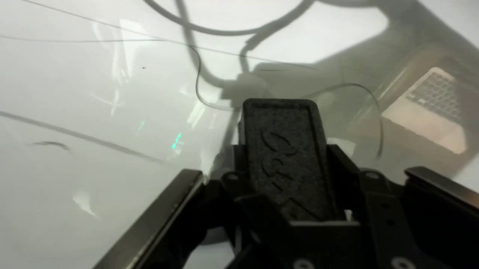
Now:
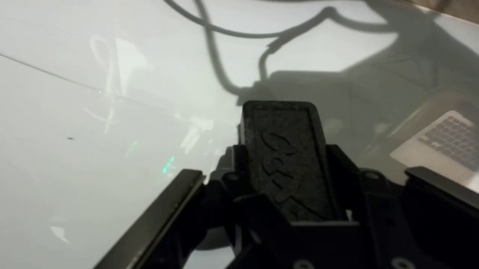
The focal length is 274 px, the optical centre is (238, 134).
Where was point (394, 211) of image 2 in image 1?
on the gripper
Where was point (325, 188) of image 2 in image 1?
on the gripper
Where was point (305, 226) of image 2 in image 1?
on the gripper
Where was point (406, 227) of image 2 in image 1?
on the gripper
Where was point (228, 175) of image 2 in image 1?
on the gripper
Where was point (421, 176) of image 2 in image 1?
on the gripper
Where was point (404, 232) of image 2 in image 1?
on the gripper
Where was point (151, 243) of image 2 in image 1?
on the gripper
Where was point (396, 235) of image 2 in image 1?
on the gripper
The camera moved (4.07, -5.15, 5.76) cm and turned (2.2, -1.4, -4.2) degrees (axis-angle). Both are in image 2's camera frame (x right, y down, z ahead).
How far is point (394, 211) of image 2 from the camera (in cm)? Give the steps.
Same point in image 1: it moves with the camera, so can't triangulate
Depth ≈ 9.4 cm
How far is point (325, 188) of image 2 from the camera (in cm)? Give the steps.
Same point in image 1: it moves with the camera, so can't triangulate
Depth ≈ 14.2 cm
